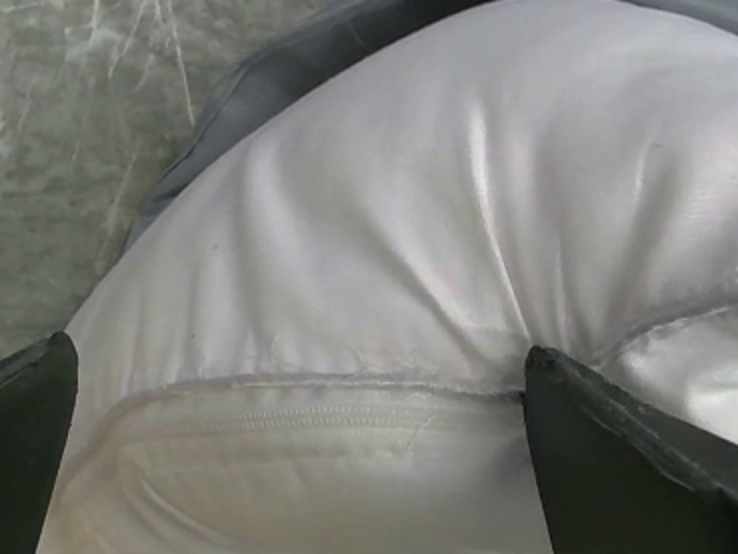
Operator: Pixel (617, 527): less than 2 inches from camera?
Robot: nope
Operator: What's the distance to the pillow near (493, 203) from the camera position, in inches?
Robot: Somewhere near 6.0 inches.
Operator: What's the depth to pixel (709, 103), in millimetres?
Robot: About 148 millimetres from the camera.
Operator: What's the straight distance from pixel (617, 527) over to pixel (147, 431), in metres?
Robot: approx 0.099 metres
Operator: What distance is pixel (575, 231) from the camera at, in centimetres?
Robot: The camera is 14.6 centimetres from pixel (575, 231).
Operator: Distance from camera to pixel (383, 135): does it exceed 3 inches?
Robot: yep
